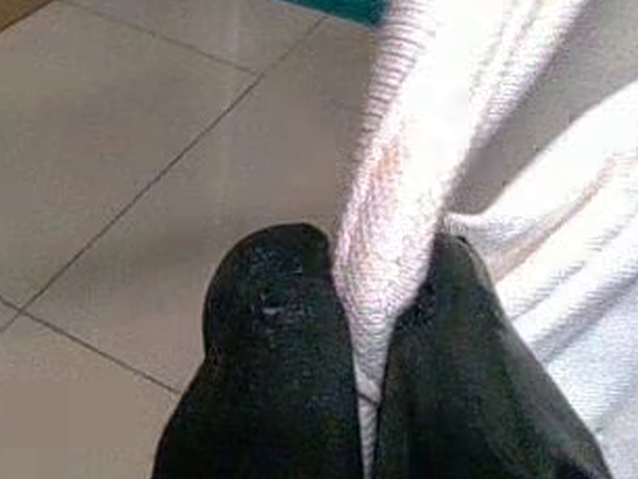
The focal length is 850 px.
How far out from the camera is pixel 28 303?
3.028ft

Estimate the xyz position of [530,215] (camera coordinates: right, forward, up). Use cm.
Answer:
(2.4, 9.7, 0.3)

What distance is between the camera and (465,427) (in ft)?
0.210

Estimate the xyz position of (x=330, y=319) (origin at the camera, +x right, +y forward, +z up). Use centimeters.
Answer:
(0.1, 7.1, -0.7)

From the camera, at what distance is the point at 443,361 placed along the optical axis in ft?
0.223

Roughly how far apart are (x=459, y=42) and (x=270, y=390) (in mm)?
33

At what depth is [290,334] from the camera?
0.069 meters

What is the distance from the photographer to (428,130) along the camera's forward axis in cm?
7.2

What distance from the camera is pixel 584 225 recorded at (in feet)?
0.319

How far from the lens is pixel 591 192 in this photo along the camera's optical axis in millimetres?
98

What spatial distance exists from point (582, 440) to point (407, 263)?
0.77 inches

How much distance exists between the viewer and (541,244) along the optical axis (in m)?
0.098

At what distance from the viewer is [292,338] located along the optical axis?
6.9cm

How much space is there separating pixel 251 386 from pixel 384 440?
13 millimetres

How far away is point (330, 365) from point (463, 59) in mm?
28

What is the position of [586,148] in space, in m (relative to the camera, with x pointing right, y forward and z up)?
(0.031, 0.099, 0.011)
